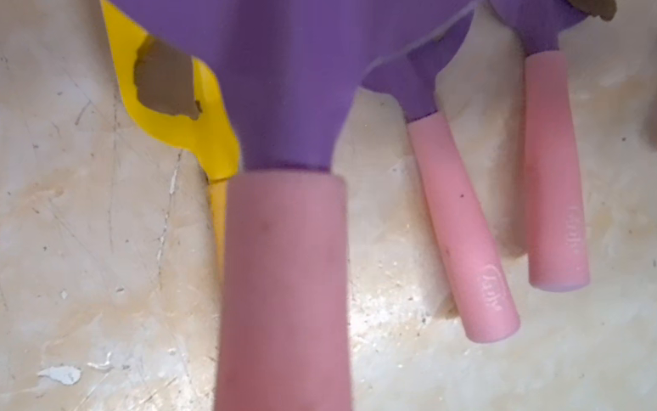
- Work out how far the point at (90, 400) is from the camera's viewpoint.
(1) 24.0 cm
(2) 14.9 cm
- 1
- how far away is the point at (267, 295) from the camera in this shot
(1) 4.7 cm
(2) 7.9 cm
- 2
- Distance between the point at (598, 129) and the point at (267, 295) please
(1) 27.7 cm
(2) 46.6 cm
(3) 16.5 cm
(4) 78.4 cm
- 1
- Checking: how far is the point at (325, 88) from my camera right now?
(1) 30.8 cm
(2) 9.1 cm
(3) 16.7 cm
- 2
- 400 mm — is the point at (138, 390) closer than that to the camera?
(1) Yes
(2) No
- 1
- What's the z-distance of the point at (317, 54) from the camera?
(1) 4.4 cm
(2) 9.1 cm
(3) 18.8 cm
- 2
